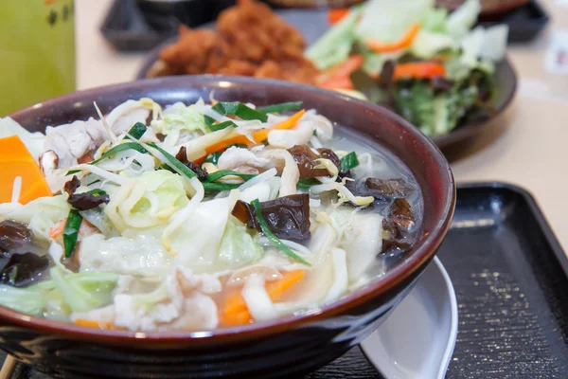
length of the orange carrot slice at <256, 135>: 2.2 in
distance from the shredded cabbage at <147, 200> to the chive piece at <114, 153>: 1.4 in
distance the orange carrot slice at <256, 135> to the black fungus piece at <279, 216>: 2.4 in
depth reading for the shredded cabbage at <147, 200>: 13.3 in
